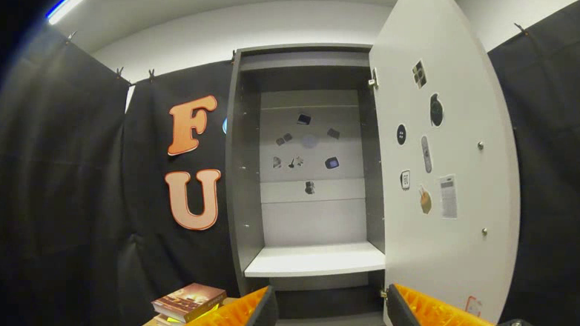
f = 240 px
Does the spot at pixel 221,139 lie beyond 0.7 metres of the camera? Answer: yes
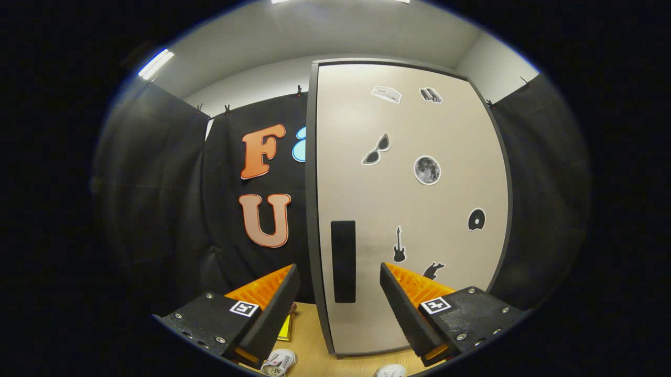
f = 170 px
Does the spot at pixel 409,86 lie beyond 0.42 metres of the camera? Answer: no
